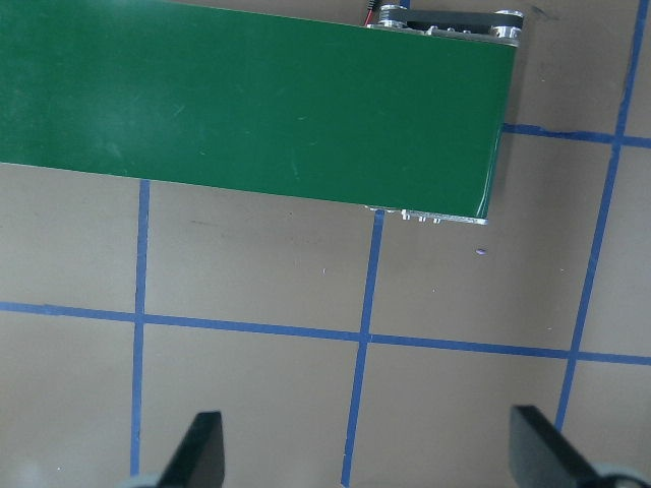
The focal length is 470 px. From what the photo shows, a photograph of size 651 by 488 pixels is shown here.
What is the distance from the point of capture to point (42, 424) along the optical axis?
0.531 metres

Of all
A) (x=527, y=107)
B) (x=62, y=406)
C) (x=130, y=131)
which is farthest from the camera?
(x=62, y=406)

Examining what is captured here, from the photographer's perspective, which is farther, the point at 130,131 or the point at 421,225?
the point at 421,225

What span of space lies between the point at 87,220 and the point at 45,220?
0.044 m

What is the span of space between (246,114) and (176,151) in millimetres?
70

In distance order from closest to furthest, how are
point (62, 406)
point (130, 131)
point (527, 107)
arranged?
point (130, 131) < point (527, 107) < point (62, 406)

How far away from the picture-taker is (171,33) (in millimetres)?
395

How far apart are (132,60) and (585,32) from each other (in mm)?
432

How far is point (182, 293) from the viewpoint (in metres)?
0.507

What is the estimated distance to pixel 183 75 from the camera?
0.401 m

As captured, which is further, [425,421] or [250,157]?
[425,421]

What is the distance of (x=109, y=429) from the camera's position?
53.4 cm

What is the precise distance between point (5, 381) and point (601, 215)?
677mm

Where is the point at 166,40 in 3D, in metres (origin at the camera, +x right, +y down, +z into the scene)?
(-0.138, -0.172, 0.396)

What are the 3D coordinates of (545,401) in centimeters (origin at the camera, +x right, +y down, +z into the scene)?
(24.9, 18.2, 54.1)

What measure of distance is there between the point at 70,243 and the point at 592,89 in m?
0.563

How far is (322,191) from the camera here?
42.0 centimetres

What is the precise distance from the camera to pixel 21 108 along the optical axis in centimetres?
40.1

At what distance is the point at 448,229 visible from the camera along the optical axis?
501mm

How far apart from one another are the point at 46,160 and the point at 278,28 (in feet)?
0.756

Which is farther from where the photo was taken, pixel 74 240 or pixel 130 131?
pixel 74 240

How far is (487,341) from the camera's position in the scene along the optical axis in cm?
52.6

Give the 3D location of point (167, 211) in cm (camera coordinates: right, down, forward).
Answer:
(-16.9, -3.3, 49.0)
